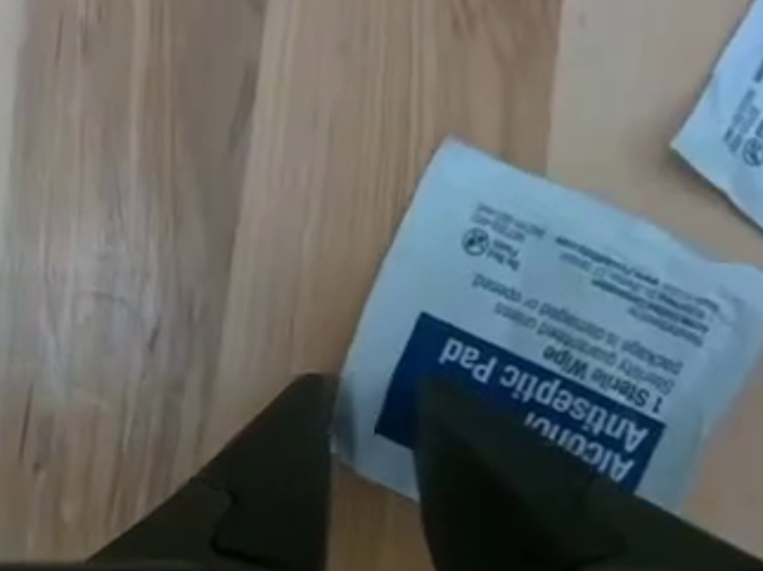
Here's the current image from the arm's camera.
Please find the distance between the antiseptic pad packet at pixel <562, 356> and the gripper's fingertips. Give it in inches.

1.1 in.

